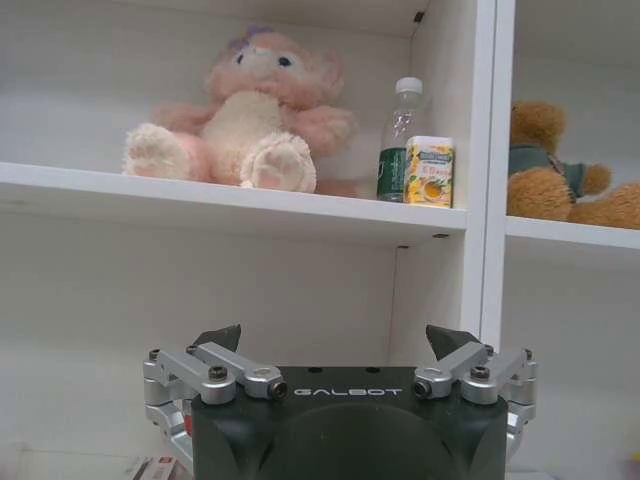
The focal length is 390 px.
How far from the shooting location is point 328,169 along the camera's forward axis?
59.4 cm

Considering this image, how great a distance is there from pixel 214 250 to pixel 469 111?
38.3 cm

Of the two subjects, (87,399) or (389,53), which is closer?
(87,399)

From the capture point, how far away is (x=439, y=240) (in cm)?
42.0

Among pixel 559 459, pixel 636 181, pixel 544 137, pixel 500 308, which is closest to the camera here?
pixel 500 308

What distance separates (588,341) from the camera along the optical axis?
598mm

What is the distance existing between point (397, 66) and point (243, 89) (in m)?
0.273

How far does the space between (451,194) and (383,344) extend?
27.1 cm

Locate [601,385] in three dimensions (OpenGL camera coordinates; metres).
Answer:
(0.437, -0.218, -0.592)

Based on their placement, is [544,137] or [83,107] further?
[83,107]

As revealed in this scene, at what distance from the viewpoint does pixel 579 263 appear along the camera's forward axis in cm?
52.6

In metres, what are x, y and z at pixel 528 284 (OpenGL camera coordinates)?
(0.330, -0.064, -0.602)

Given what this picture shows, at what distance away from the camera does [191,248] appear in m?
0.572

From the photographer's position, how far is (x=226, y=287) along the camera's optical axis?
57.0 cm

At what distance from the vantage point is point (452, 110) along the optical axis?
418 millimetres

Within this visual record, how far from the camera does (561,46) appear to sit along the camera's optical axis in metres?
0.609

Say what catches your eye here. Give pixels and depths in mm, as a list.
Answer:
- pink plush toy (246, 114): 466 mm

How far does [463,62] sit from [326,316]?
1.210ft
